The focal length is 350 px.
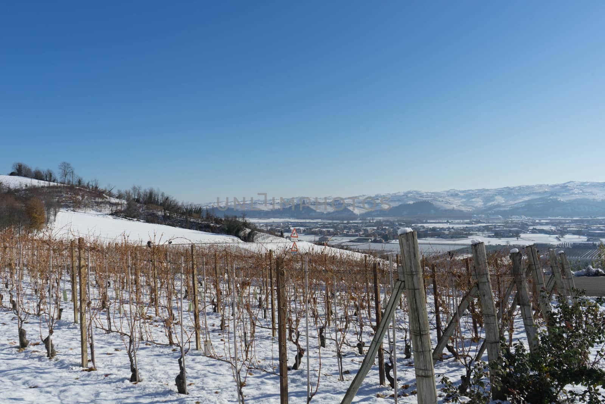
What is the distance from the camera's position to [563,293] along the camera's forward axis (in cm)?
580

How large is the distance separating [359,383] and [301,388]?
6.56 feet

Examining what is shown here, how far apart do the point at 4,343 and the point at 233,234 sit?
29.3 meters

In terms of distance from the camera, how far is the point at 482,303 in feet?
11.0

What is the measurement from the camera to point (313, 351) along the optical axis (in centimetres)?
594

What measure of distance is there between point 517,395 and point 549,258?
3.35 meters

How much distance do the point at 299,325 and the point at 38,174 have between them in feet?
260

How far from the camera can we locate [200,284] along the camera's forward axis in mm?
11523

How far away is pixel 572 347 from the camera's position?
3207 millimetres

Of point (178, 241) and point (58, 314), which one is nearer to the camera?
point (58, 314)

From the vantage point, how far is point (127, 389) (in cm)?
400

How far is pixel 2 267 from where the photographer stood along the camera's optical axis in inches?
419

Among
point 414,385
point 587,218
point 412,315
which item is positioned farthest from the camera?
point 587,218

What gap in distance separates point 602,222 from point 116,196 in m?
71.1

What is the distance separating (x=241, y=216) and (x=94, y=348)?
50.8 m

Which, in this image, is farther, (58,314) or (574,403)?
(58,314)

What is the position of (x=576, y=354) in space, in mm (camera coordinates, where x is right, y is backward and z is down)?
(2340, -2945, 1297)

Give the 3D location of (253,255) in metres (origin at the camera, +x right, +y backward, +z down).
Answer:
(-2.12, -14.98, 2.31)

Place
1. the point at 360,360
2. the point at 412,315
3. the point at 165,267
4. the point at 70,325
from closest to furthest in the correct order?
the point at 412,315, the point at 360,360, the point at 70,325, the point at 165,267

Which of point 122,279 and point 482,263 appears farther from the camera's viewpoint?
point 122,279

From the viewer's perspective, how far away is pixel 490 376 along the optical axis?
3.18m

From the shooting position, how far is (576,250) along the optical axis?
21891 mm

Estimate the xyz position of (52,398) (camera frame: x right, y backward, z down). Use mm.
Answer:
(-2690, -3719, 2114)
